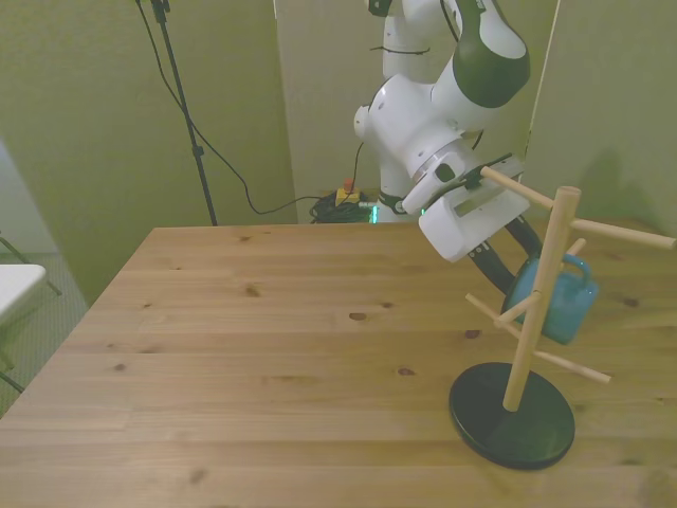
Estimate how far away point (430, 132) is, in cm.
53.9
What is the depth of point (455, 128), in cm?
57.9
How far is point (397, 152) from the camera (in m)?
0.562
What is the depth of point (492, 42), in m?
0.494
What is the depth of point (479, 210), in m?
0.531
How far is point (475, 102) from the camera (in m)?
0.528
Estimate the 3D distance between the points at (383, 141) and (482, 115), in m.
0.134
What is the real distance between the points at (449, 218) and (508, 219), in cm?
11.7
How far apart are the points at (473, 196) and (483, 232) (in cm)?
6.0
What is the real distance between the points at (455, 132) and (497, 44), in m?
0.119
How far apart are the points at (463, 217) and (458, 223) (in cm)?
1.8
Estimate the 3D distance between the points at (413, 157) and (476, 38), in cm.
15.6
